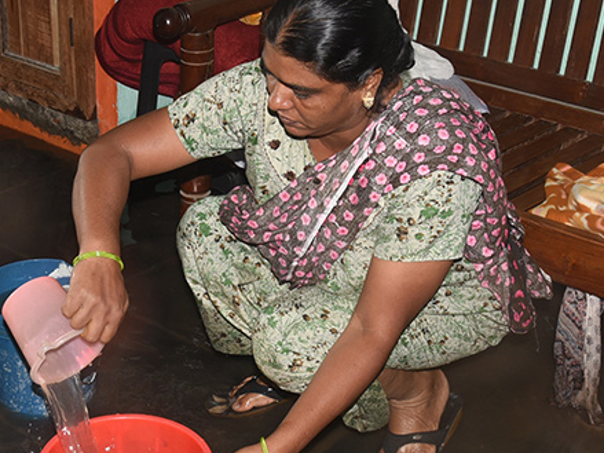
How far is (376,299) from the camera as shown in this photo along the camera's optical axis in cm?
233

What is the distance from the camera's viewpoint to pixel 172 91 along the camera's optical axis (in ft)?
13.9

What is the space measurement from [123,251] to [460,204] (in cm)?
193

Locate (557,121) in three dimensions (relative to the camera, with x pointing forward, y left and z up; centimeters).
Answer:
(387, -84, 34)

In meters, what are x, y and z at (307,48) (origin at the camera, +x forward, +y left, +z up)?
(2.26, -0.01, 0.35)

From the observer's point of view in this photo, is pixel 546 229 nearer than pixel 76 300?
No

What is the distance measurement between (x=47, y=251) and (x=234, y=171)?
2.47 feet

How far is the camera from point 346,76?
7.57ft

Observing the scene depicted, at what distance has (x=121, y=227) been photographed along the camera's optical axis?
4.22m

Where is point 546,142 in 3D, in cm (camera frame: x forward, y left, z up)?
(365, -76, 26)

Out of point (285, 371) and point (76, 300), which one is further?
point (285, 371)

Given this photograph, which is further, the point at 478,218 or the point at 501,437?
the point at 501,437

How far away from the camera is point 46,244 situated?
4030mm

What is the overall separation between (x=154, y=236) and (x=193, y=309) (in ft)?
1.81

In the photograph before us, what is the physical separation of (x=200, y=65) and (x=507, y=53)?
44.3 inches

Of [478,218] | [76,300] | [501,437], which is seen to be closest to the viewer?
[76,300]

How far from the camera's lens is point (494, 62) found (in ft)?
13.2

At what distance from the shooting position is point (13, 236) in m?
4.09

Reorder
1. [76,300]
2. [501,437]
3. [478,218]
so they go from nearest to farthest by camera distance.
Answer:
[76,300] → [478,218] → [501,437]

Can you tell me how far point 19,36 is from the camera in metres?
4.87

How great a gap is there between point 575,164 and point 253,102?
4.07 feet

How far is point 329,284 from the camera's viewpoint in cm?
273

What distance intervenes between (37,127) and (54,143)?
139mm
